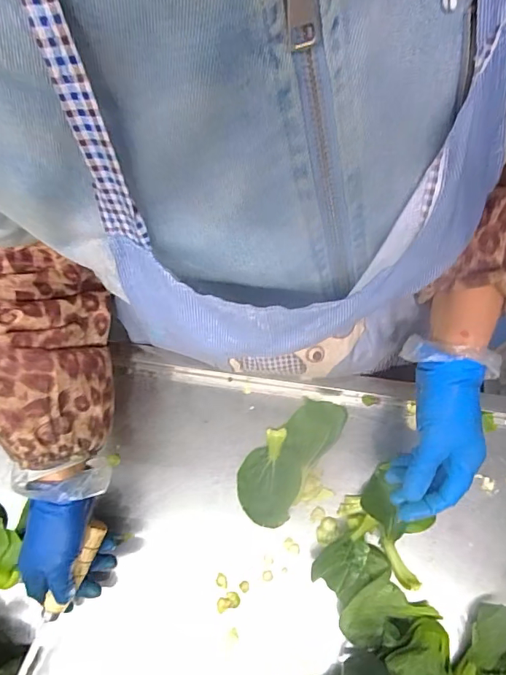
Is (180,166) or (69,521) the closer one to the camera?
(180,166)

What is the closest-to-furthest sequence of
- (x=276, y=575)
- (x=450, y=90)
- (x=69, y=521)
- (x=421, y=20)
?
(x=421, y=20) → (x=450, y=90) → (x=69, y=521) → (x=276, y=575)

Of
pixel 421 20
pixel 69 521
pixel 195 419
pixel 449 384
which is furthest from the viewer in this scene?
pixel 195 419

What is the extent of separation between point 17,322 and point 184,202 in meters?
0.213

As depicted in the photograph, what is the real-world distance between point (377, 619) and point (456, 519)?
4.97 inches

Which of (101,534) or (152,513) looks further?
(152,513)

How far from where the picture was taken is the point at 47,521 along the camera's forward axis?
369mm

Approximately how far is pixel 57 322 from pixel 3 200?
17.0 centimetres

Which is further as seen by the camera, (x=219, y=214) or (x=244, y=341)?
(x=244, y=341)

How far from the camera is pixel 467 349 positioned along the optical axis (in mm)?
336

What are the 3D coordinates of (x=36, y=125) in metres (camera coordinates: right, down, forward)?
(-0.088, -0.084, 0.209)

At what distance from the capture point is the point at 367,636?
0.400 metres

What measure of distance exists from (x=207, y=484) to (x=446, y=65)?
1.285ft

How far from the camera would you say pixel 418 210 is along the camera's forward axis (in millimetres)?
226

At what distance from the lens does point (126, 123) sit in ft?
0.679

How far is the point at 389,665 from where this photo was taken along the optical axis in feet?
1.134

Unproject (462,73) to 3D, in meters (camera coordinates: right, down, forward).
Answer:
(0.090, -0.110, 0.213)

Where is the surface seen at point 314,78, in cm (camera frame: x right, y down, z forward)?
(2.5, -9.9, 19.8)

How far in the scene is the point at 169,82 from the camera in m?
0.192

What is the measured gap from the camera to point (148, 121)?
0.673 ft

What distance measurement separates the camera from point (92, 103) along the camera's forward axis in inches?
7.50

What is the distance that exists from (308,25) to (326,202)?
70 millimetres

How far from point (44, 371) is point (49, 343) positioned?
0.025 metres
